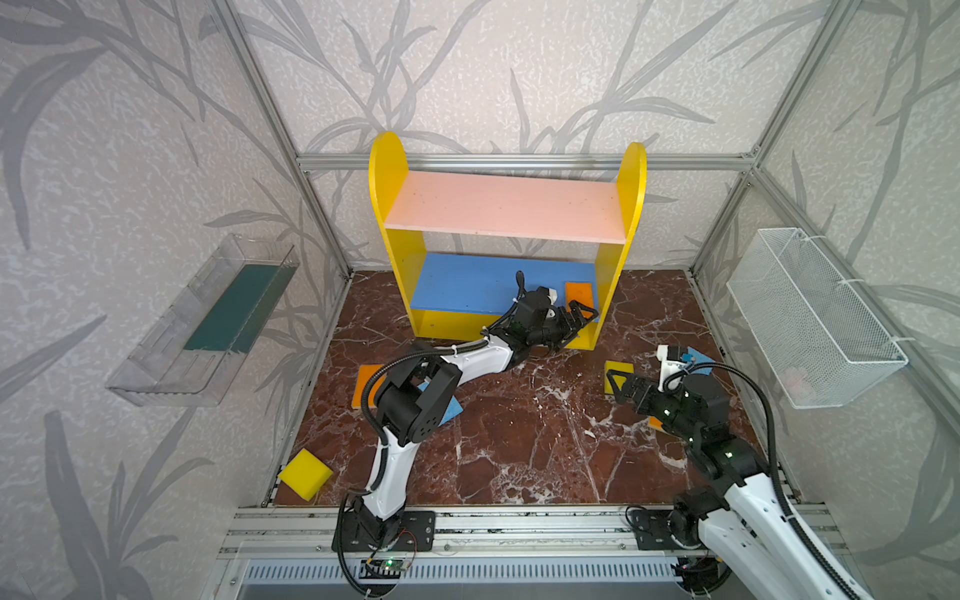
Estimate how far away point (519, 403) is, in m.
0.937
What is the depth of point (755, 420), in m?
0.931
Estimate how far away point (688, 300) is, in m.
1.162
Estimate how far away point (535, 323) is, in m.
0.760
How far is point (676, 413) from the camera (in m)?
0.663
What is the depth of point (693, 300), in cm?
116.2
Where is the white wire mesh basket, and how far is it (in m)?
(816, 351), 0.784 m
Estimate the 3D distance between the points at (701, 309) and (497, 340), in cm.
76.4
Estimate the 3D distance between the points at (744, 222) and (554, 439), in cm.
81.1
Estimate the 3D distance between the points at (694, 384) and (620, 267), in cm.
28.4
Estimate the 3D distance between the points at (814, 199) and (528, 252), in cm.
74.3
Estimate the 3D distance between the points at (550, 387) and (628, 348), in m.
0.261
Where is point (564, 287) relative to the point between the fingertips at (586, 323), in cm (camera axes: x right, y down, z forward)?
-4.0, -9.3, 8.7
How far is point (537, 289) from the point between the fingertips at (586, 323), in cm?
14.8
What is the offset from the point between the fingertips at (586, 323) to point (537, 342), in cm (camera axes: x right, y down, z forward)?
-13.0, 3.5, -10.1
